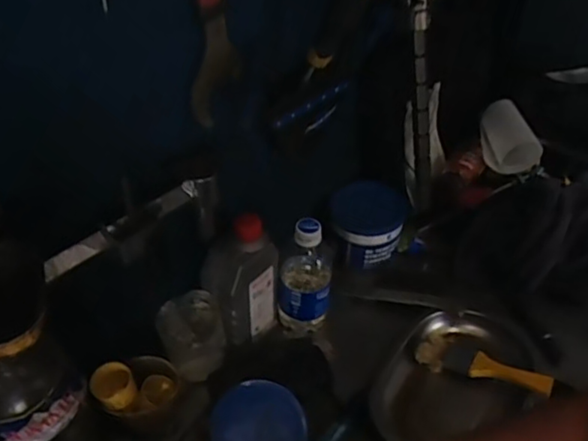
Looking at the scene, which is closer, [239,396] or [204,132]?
[204,132]

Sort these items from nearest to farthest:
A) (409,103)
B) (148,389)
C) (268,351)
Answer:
(148,389) → (268,351) → (409,103)

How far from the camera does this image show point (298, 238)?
2.100 ft

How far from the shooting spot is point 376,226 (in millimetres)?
792

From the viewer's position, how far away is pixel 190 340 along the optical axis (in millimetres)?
701

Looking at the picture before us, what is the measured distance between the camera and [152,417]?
624 millimetres

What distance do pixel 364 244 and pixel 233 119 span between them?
27.7cm

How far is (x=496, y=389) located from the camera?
25.88 inches

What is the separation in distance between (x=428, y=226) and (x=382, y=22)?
0.31 meters

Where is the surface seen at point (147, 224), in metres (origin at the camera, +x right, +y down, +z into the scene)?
(-0.128, 0.004, 0.498)

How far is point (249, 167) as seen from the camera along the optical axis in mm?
605

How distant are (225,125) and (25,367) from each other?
0.929ft

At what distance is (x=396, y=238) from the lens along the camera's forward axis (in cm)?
79.2

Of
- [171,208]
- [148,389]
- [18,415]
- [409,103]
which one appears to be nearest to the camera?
[18,415]

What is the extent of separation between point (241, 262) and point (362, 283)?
22.2 centimetres

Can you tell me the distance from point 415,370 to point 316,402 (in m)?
0.13

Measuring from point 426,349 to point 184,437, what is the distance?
0.30 meters

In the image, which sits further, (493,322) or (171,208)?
(493,322)

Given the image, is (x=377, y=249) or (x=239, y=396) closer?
(x=239, y=396)

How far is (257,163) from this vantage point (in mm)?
613

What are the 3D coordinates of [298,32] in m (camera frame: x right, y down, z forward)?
(0.004, -0.184, 0.566)

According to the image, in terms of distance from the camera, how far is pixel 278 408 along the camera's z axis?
0.61 meters

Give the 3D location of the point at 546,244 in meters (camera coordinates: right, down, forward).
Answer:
(0.330, 0.031, 0.766)
